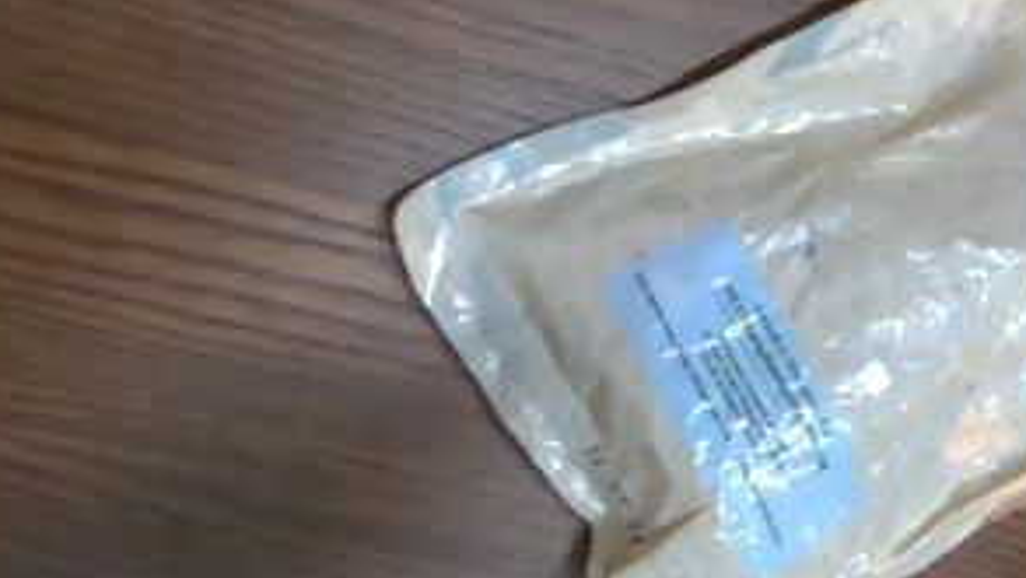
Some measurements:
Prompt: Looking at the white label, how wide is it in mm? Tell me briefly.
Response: I'd estimate 32 mm.

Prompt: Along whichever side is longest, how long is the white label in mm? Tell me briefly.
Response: 75 mm.

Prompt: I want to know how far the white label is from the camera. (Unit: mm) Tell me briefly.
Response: Roughly 255 mm.

